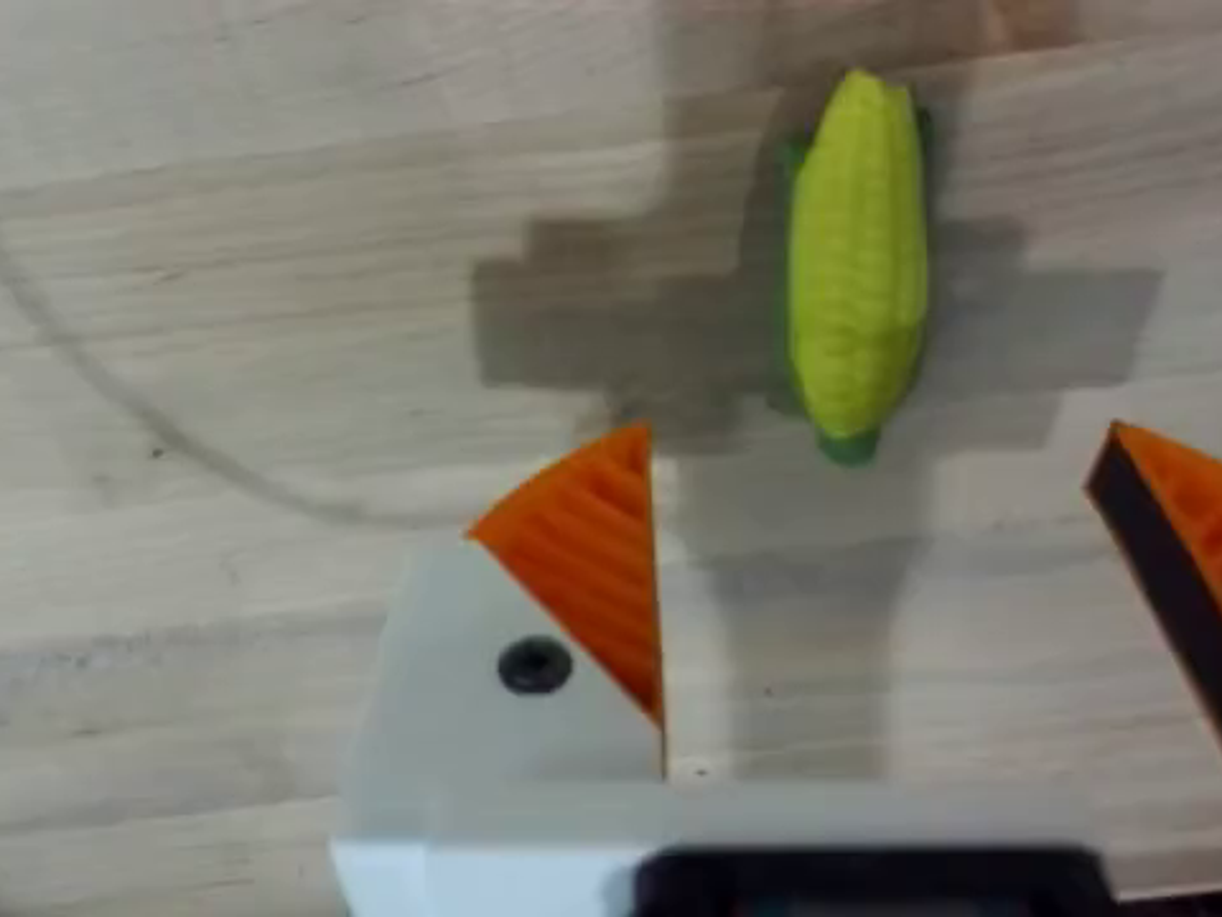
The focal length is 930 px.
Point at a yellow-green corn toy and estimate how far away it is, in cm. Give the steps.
Position in the image: (859, 255)
Opposite edges: (856, 70), (856, 464)
Size in the image = 464 - 70 = 394 px
True size ≈ 9.2 cm
Depth = focal length * true size / size in the image = 930 * 9.2 / 394 = 21.7 cm
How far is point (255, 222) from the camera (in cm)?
22.8
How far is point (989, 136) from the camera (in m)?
0.225
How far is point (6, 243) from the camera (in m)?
0.228
